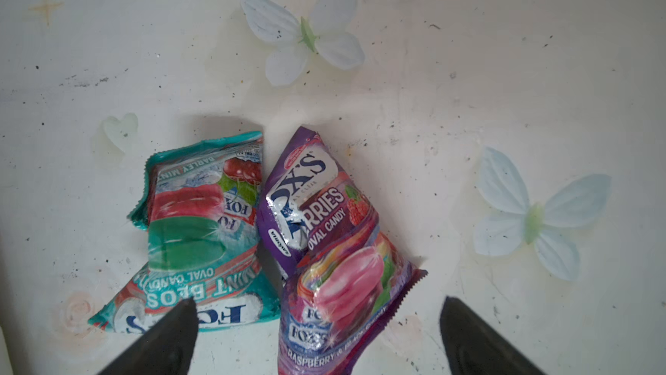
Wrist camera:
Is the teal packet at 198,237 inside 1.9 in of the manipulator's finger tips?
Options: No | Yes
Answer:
No
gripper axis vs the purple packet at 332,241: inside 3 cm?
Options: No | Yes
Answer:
Yes
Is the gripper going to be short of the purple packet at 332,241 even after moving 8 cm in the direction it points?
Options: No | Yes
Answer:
No
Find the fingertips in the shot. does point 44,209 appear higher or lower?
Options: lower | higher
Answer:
higher
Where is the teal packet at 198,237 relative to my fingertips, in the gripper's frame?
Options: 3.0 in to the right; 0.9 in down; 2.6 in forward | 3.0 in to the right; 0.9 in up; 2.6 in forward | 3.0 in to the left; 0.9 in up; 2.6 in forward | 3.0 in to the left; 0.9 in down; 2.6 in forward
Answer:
3.0 in to the left; 0.9 in down; 2.6 in forward
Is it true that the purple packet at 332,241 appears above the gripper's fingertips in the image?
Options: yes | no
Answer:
yes
